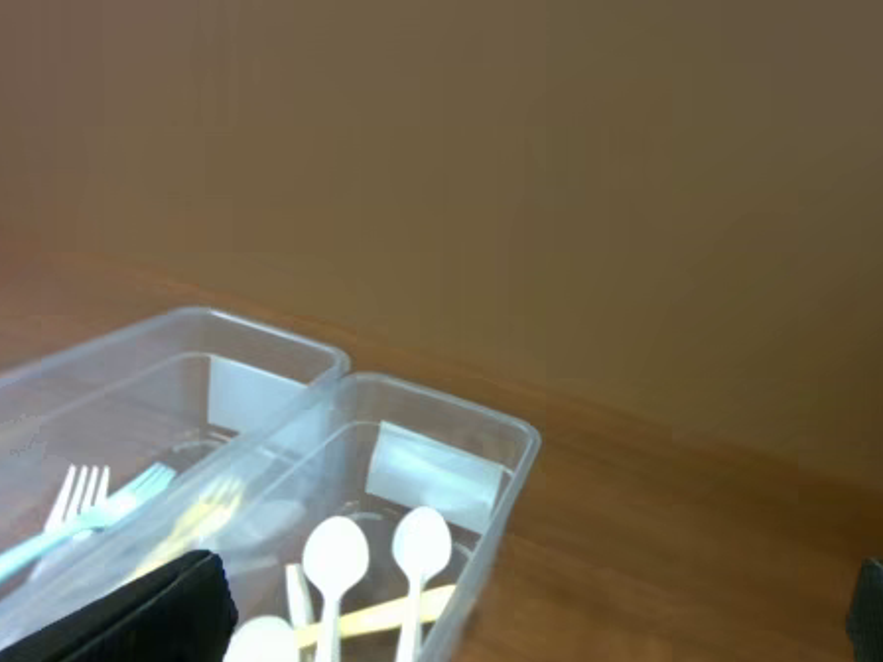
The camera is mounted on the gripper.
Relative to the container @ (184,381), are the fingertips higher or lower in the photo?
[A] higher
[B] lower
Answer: [B] lower
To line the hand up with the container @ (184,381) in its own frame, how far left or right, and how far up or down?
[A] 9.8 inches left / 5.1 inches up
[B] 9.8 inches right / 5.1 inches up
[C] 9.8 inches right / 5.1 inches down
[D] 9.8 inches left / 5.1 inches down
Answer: [D] 9.8 inches left / 5.1 inches down
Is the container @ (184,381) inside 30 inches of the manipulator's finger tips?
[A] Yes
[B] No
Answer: [A] Yes
